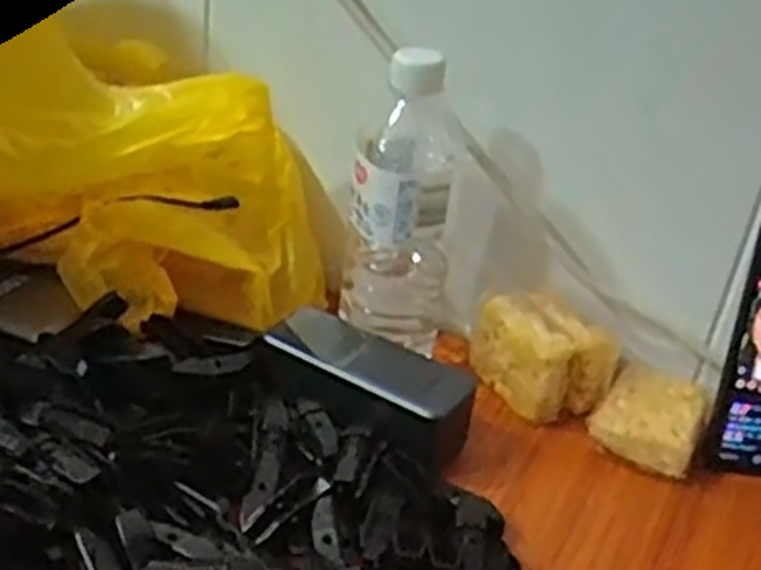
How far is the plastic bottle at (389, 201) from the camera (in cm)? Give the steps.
Edge pixels: (415, 47), (389, 339)
Actual span ≈ 19.1 cm
Span in pixels = sqrt((415 - 389)^2 + (339 - 47)^2) = 293 px
Focal length ≈ 960 px
Depth = focal length * actual span / span in pixels = 960 * 19.1 / 293 = 62.6 cm
